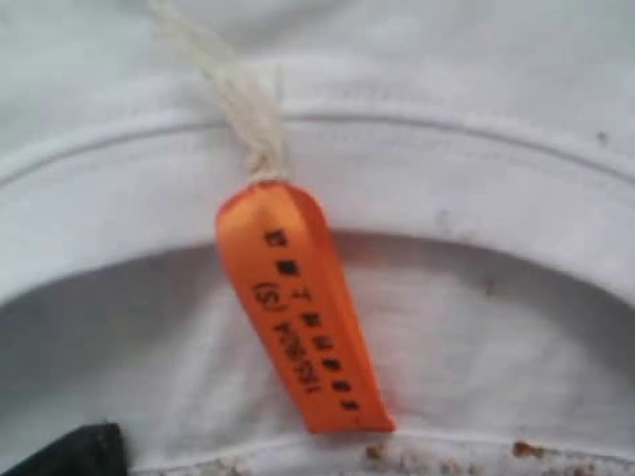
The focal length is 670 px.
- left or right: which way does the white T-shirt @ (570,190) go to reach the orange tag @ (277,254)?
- left
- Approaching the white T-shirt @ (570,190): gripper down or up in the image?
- up
